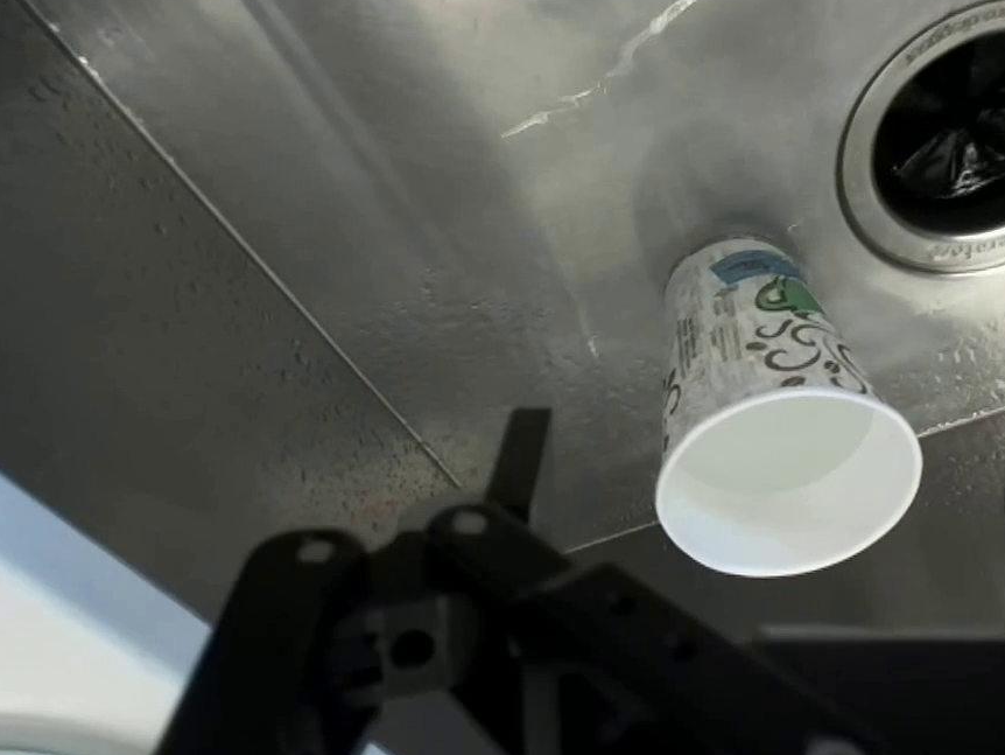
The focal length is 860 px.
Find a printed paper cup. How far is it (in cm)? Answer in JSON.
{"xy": [782, 423], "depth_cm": 27.9}
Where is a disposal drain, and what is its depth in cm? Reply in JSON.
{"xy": [986, 138], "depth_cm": 33.9}
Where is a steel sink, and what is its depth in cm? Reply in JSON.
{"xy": [426, 313], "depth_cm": 36.4}
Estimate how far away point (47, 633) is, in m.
0.220
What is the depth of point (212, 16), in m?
0.287
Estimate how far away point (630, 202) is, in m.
0.338
